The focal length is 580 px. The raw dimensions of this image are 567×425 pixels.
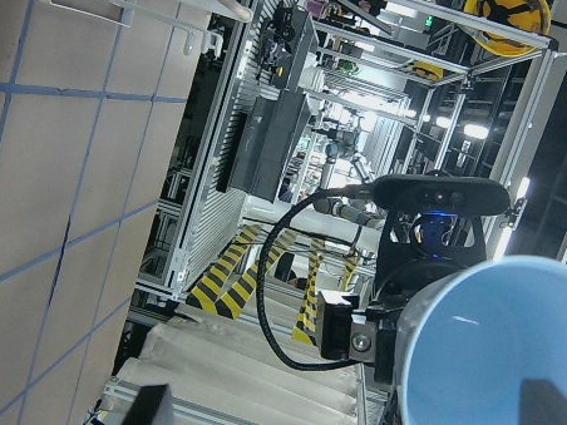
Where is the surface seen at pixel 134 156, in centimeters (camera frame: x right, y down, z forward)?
(-27.5, -10.5, 108.1)

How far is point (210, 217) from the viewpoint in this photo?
2203 mm

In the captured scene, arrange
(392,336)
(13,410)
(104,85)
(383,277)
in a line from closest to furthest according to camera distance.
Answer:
(392,336)
(383,277)
(104,85)
(13,410)

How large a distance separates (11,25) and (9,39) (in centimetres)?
1.4

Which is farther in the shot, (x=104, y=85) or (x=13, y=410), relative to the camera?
(x=13, y=410)

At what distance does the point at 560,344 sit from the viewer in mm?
261

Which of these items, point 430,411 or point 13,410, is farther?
point 13,410

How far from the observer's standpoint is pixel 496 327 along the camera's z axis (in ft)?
0.918

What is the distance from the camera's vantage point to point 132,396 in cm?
146.8

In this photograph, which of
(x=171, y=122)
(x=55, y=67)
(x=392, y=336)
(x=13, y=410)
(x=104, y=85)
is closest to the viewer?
(x=392, y=336)

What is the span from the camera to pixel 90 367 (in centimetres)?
125.3

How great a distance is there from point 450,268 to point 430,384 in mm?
83

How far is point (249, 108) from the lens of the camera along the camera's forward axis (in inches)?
82.01

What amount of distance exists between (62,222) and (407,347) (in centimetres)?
72.1

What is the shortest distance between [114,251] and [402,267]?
0.890 m

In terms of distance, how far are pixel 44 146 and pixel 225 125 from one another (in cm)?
119.7

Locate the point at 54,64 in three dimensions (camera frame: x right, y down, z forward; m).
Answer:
(-0.268, -0.174, 0.681)

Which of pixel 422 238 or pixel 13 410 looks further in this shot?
pixel 13 410

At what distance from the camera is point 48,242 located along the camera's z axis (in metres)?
0.834

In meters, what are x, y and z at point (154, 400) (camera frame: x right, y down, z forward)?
(-0.027, 0.040, 0.127)

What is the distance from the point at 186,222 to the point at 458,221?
1.644m

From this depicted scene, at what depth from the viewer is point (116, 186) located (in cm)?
103.5

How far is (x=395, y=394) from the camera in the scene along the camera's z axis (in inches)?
9.61
